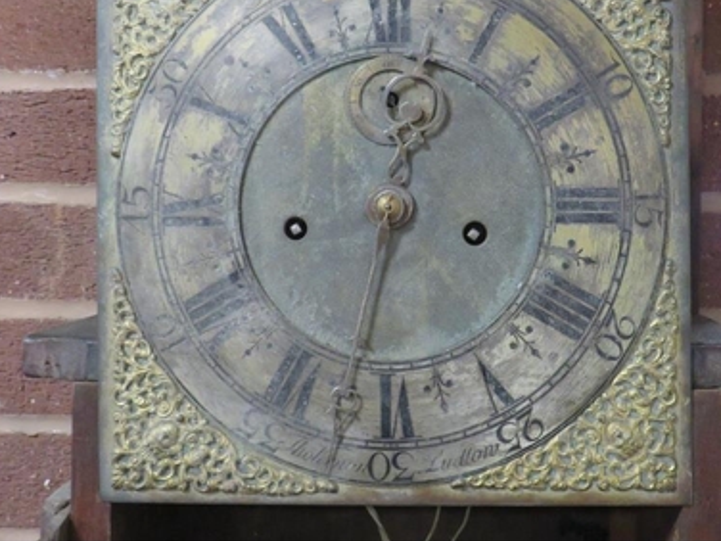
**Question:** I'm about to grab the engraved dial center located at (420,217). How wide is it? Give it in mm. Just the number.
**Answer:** 156

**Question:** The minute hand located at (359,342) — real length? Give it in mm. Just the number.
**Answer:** 138

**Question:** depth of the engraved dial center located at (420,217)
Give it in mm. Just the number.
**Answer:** 679

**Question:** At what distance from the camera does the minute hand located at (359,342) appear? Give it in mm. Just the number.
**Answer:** 676

